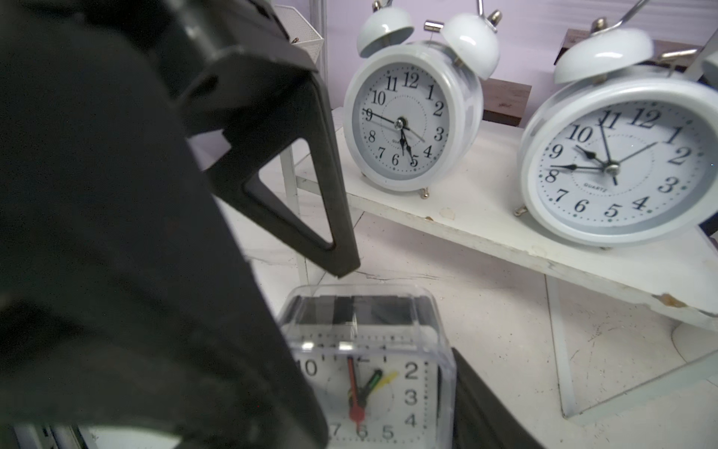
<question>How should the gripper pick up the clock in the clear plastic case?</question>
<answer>Gently, by its sides, without squeezing hard.</answer>
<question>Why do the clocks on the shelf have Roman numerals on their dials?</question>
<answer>They don't; the numerals are ordinary digits.</answer>
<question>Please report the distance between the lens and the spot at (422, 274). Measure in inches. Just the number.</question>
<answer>13.5</answer>
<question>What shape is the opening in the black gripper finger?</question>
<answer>The opening is roughly triangular.</answer>
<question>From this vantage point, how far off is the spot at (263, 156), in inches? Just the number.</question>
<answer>4.2</answer>
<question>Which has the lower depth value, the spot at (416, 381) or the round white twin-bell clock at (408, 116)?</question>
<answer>spot at (416, 381)</answer>
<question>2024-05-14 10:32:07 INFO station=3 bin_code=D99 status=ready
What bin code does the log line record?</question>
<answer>The log line records the bin code D99.</answer>
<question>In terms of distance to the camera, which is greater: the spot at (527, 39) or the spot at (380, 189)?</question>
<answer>spot at (527, 39)</answer>
